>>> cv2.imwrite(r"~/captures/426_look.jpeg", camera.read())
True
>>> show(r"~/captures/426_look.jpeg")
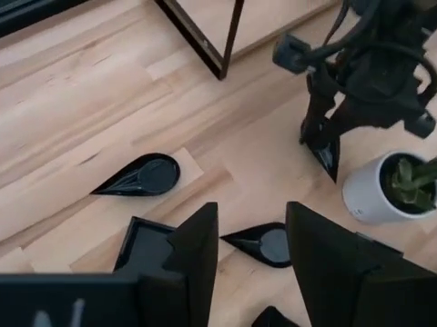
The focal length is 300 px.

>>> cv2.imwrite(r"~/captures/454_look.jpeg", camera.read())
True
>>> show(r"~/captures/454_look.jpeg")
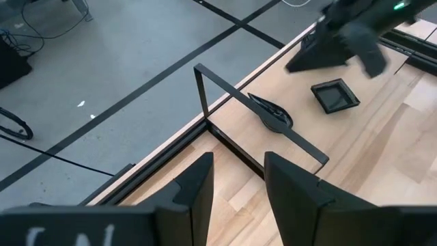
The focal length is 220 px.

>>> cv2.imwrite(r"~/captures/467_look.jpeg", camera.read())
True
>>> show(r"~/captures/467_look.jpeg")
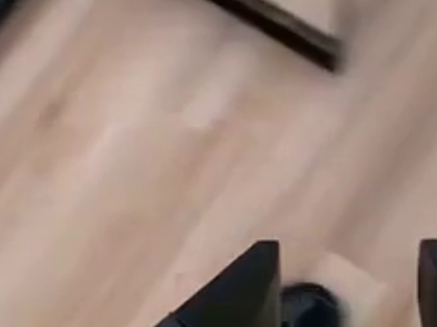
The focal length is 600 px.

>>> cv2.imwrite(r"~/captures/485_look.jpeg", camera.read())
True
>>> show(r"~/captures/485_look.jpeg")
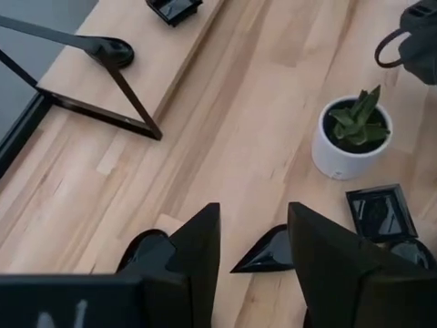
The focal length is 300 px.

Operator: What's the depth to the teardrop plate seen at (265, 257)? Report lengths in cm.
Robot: 32.4
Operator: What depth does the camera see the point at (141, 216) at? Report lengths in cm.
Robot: 38.2
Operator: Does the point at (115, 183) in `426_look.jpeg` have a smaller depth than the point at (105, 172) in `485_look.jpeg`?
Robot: Yes
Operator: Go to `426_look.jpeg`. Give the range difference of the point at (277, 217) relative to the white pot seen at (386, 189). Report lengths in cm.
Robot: 5.2
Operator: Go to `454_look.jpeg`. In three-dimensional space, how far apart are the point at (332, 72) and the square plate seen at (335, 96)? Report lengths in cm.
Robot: 7.5
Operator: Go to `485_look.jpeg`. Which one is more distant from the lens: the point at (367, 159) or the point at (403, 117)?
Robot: point at (403, 117)
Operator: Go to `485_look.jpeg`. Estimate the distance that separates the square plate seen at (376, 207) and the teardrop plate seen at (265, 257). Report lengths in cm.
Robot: 14.2
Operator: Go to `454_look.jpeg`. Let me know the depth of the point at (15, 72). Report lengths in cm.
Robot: 177.0
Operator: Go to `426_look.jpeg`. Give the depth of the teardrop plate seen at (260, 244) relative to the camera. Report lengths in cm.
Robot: 32.5
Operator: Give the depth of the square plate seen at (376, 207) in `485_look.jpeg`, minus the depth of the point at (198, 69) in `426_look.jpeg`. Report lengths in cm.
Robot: -6.3
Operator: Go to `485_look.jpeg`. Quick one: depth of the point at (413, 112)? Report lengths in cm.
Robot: 37.8
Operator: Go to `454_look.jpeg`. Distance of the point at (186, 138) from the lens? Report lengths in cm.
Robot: 42.7
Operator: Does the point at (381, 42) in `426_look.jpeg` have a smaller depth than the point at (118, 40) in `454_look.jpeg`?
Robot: Yes
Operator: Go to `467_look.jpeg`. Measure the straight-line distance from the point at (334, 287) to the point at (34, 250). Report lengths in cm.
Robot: 17.6
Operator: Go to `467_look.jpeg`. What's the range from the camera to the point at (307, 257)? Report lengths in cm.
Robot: 33.8
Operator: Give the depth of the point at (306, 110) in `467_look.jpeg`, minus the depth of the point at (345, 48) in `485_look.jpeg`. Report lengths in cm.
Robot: -7.5
